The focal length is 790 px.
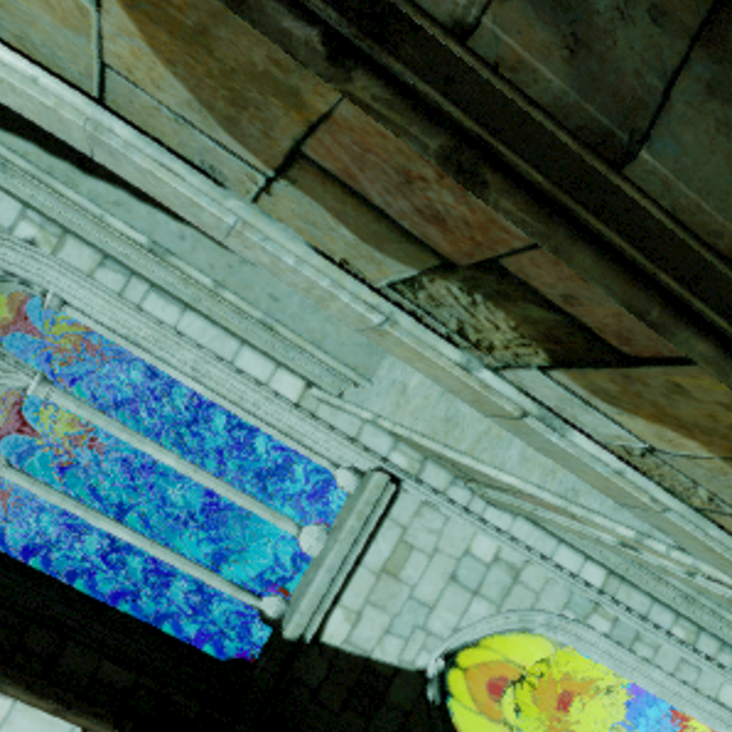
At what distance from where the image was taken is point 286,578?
15.8 meters

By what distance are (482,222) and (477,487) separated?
18.4ft

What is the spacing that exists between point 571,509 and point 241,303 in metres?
3.15

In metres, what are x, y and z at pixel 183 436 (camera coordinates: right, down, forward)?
(-3.63, 1.43, 15.13)

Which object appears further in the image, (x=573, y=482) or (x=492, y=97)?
(x=573, y=482)

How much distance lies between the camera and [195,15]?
2.12m

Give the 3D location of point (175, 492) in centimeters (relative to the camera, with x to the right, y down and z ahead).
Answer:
(-379, 254, 1506)

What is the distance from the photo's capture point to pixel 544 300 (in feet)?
8.66

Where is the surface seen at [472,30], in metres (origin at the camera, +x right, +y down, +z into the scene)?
(0.22, -0.72, 1.83)

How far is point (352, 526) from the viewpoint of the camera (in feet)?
24.5

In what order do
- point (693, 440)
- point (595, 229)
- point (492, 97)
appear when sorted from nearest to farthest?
point (492, 97) → point (595, 229) → point (693, 440)

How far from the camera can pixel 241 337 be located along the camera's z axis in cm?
700

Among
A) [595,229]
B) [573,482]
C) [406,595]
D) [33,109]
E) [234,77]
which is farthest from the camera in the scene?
[406,595]

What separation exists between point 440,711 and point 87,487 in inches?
247

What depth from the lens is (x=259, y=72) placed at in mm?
2224

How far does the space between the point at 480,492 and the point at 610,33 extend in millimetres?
6289

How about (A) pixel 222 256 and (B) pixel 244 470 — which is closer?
(A) pixel 222 256

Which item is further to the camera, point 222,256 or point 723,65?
point 222,256

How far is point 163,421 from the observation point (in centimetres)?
1501

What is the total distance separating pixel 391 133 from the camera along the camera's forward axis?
2.16m

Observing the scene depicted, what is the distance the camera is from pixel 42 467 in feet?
36.6

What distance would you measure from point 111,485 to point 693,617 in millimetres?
7968

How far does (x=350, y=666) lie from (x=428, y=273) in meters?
5.80
